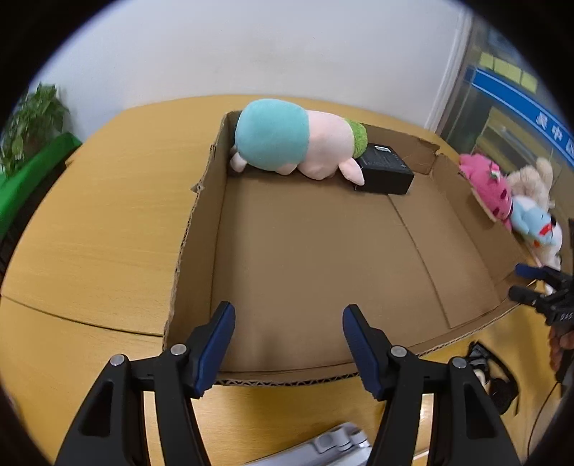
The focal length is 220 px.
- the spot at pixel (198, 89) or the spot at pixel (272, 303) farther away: spot at pixel (198, 89)
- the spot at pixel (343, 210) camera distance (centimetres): 29
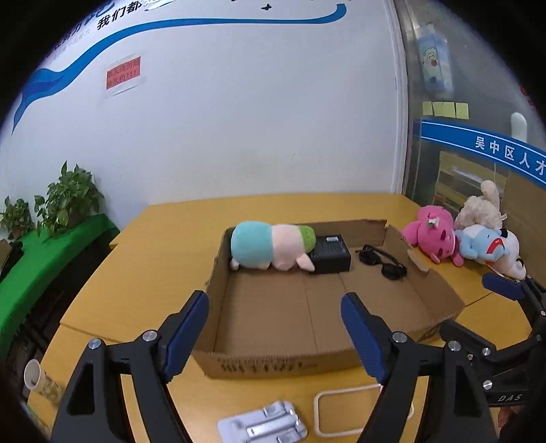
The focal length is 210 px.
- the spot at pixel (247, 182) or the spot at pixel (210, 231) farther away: spot at pixel (247, 182)
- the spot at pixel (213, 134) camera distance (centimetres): 82
